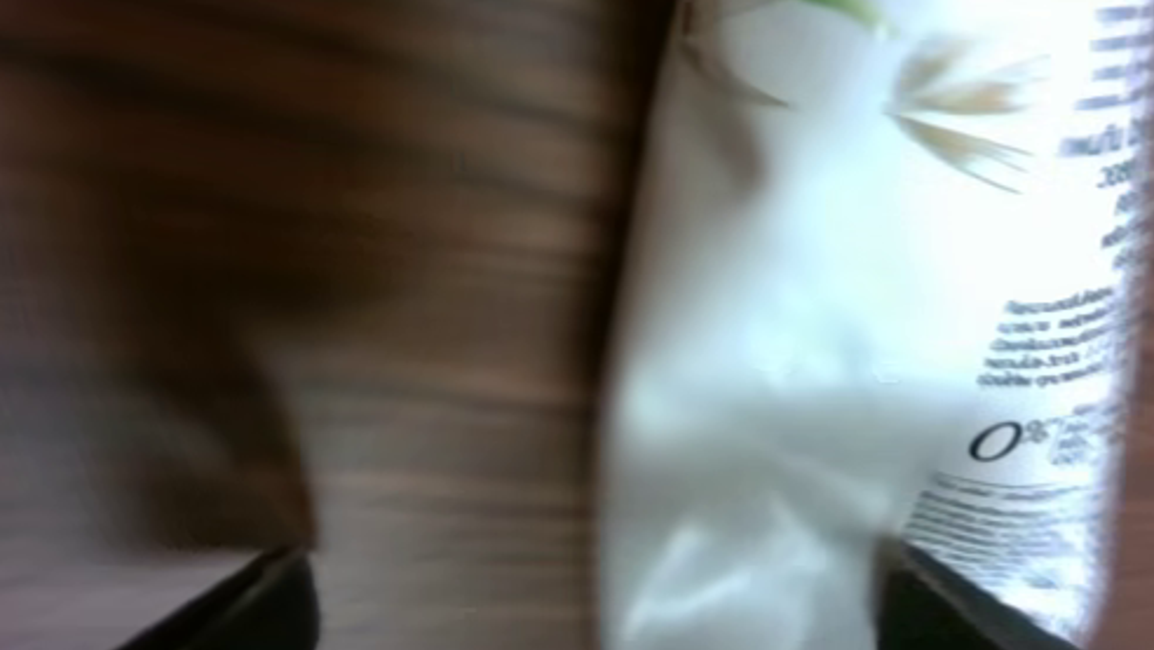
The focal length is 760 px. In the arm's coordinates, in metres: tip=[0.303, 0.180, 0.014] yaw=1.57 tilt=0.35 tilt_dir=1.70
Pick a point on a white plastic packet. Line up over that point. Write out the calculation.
White plastic packet: pixel (873, 346)
Where the gripper would land: (543, 492)
Gap right in the picture ≈ 0.046 m
Gap up in the picture ≈ 0.023 m
Picture right, in the arm's axes = (cos(yaw), sin(yaw)) = (cos(1.57), sin(1.57)) = (0.001, 1.000)
Picture up, in the arm's axes = (-sin(yaw), cos(yaw)) = (-1.000, 0.001)
Move = gap right · picture right + gap up · picture up = 0.046 · (0.001, 1.000) + 0.023 · (-1.000, 0.001) = (-0.023, 0.046) m
New position = tip + move = (0.303, 0.180) + (-0.023, 0.046) = (0.280, 0.226) m
Distance to move = √((-0.023)² + 0.046²) = 0.051 m
Lined up before moving (within 0.02 m)? 0.051 ≥ 0.02, so no
